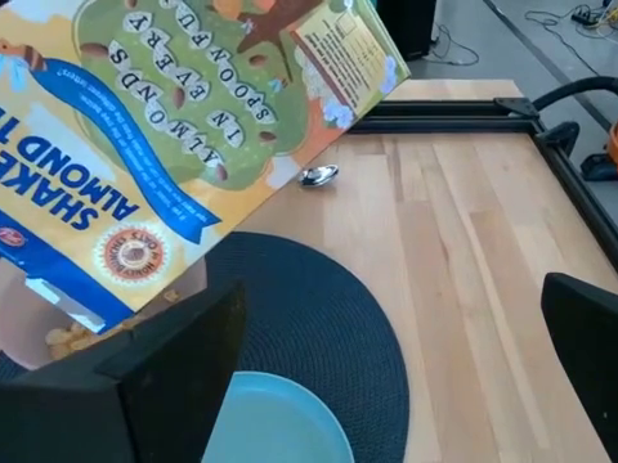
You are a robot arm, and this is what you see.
How much further along its pointing direction must the tool tip go to reach the level of the bowl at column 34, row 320?
[A] 15.5 cm
[B] 25.7 cm
[B] 25.7 cm
How far left/right must the TCP travel to sit in line with the bowl?
[A] left by 32.1 cm
[B] right by 32.1 cm
[A] left by 32.1 cm
How much up or down, in gripper terms, separates the jaws' aim from the bowl?
[A] down by 17.7 cm
[B] up by 17.7 cm
[A] down by 17.7 cm
